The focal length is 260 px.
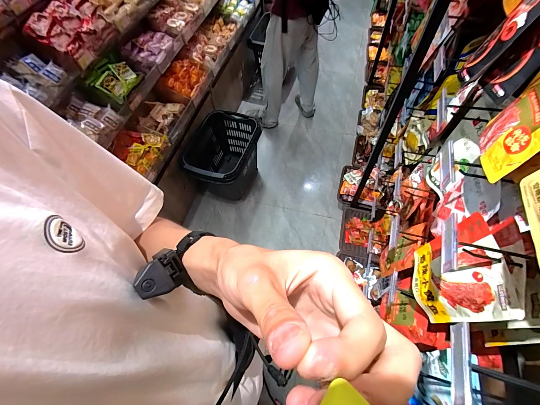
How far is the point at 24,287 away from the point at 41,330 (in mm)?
30

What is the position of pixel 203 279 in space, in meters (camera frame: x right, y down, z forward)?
(-0.063, 0.073, 0.245)

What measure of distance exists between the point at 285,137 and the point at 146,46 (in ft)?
3.886

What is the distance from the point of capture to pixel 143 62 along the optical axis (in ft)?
4.551

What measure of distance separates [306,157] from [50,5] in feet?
5.454

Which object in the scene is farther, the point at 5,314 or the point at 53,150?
the point at 53,150

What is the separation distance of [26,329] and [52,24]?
1389 mm

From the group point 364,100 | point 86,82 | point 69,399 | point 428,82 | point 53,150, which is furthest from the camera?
point 364,100

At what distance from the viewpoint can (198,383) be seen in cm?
32.0

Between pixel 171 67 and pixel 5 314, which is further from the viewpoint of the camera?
pixel 171 67

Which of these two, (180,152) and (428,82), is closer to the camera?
(428,82)

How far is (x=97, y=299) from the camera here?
0.202 metres

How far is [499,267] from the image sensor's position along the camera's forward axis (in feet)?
1.504

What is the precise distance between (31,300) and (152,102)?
156.2 cm

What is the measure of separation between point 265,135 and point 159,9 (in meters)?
1.092

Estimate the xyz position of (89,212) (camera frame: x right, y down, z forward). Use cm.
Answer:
(-17.8, 1.0, 25.5)

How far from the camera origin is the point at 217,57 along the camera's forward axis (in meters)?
1.692

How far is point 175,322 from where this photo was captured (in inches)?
12.22

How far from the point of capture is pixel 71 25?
1.084 meters

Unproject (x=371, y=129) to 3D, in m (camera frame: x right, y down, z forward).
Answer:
(0.762, -0.547, 1.944)

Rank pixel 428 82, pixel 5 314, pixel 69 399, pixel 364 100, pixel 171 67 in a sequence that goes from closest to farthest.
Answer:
1. pixel 5 314
2. pixel 69 399
3. pixel 428 82
4. pixel 171 67
5. pixel 364 100

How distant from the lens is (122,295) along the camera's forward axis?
22.4cm

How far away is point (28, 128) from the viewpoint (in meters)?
0.210
